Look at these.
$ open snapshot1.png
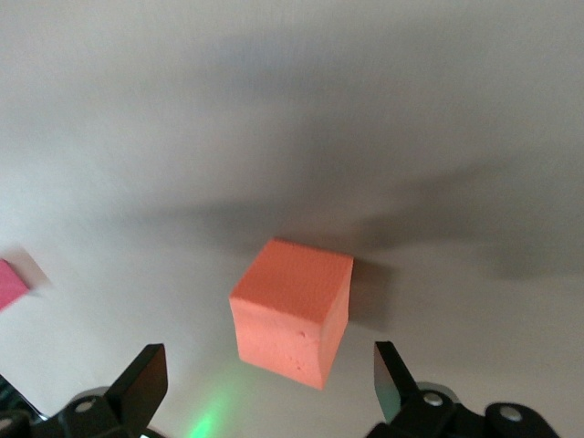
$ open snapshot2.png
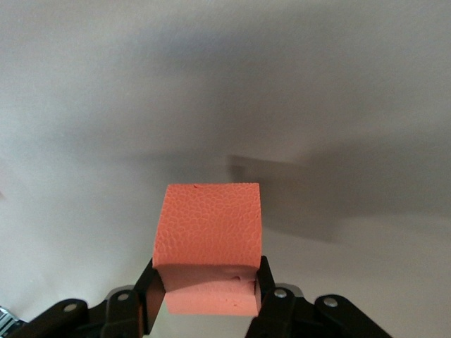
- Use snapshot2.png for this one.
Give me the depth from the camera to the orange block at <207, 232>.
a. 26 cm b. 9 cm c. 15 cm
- c.
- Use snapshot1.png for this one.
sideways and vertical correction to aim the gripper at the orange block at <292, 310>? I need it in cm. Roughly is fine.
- 1 cm to the right; 1 cm up
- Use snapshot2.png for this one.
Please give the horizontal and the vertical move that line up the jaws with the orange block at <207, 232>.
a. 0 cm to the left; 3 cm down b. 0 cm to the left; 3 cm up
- b.
